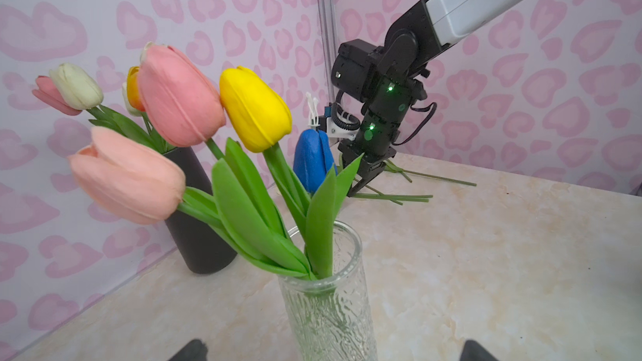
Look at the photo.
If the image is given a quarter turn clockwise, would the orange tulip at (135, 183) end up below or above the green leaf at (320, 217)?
above
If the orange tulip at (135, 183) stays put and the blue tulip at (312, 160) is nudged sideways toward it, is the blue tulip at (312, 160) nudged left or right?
left
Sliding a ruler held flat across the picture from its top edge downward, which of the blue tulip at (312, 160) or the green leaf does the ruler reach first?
the blue tulip
